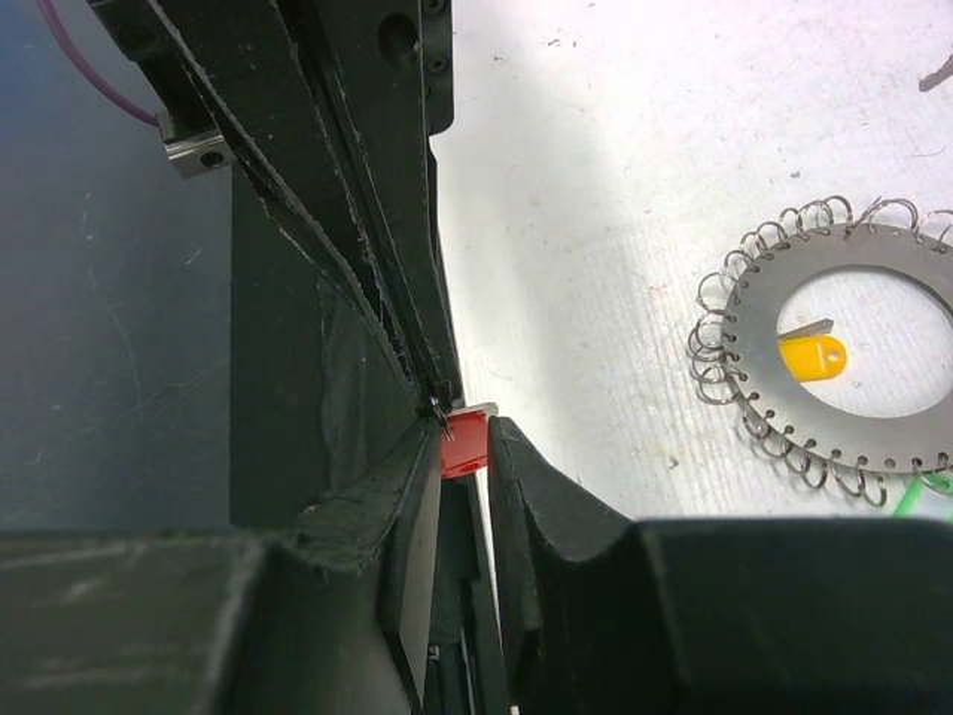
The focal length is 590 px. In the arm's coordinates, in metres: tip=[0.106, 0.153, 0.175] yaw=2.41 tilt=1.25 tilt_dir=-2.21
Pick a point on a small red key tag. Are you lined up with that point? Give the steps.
Small red key tag: at (465, 444)
Where the gripper would land if lowered vertically: (462, 429)
Gap right in the image ≈ 0.001 m
Gap up in the image ≈ -0.004 m
Image right, in the arm's axes = (cos(yaw), sin(yaw)) = (cos(2.41), sin(2.41)) = (-0.744, 0.668)
Image up, in the arm's axes = (-sin(yaw), cos(yaw)) = (-0.668, -0.744)
Move = gap right × image right + gap up × image up = 0.001 × (-0.744, 0.668) + (-0.004) × (-0.668, -0.744) = (0.002, 0.004) m
Goal = tip + move = (0.106, 0.153) + (0.002, 0.004) = (0.108, 0.157) m
Length of the move = √(0.002² + 0.004²) = 0.004 m
Lined up (within 0.02 m)? 0.004 < 0.02, so yes
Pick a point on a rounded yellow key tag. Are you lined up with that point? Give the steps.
Rounded yellow key tag: at (813, 358)
Where the gripper would land if lowered vertically: (462, 429)
Gap right in the image ≈ 0.141 m
Gap up in the image ≈ 0.073 m
Image right, in the arm's axes = (cos(yaw), sin(yaw)) = (cos(2.41), sin(2.41)) = (-0.744, 0.668)
Image up, in the arm's axes = (-sin(yaw), cos(yaw)) = (-0.668, -0.744)
Move = gap right × image right + gap up × image up = 0.141 × (-0.744, 0.668) + 0.073 × (-0.668, -0.744) = (-0.154, 0.040) m
Goal = tip + move = (0.106, 0.153) + (-0.154, 0.040) = (-0.048, 0.193) m
Length of the move = √((-0.154)² + 0.040²) = 0.159 m
Lined up (within 0.02 m)? 0.159 ≥ 0.02, so no
